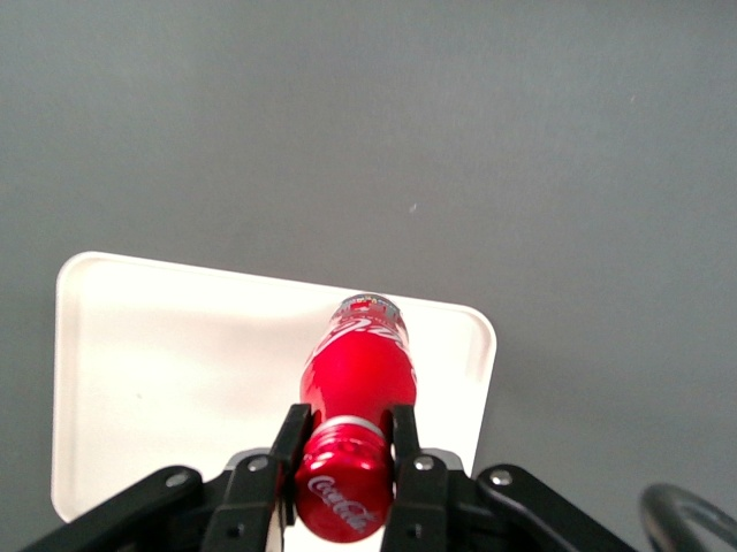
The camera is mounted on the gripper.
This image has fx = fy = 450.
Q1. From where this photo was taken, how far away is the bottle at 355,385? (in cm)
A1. 15.5 centimetres.

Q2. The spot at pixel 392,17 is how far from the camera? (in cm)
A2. 34.4 centimetres from the camera.

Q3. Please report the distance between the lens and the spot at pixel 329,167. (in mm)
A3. Its depth is about 363 millimetres.

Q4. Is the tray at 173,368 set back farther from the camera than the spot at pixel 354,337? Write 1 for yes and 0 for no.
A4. 1

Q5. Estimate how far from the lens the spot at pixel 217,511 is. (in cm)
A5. Its depth is about 8.6 centimetres.

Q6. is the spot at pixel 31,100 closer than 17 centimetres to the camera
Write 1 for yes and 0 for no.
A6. 0

